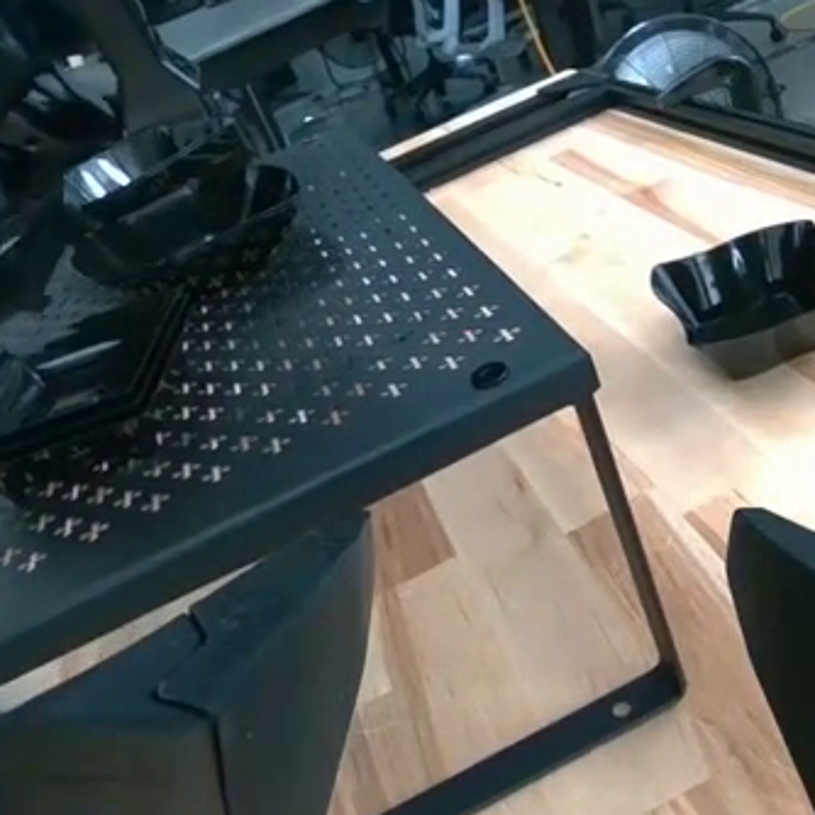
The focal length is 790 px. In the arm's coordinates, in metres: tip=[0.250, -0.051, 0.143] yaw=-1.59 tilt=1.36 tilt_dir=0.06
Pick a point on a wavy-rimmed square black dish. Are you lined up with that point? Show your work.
Wavy-rimmed square black dish: at (762, 296)
Spot straight below the gripper: below the image
Offset right in the image ~ 0.086 m
Offset up in the image ~ 0.280 m
Image right, in the arm's axes = (cos(yaw), sin(yaw)) = (cos(-1.59), sin(-1.59)) = (-0.019, -1.000)
Image up, in the arm's axes = (-sin(yaw), cos(yaw)) = (1.000, -0.019)
Move = offset right * image right + offset up * image up = 0.086 * (-0.019, -1.000) + 0.280 * (1.000, -0.019) = (0.278, -0.091) m
Target = tip + move = (0.250, -0.051) + (0.278, -0.091) = (0.528, -0.142) m
Distance to move = sqrt(0.278**2 + (-0.091)**2) = 0.293 m
Lined up (within 0.02 m)? 0.293 >= 0.02, so no
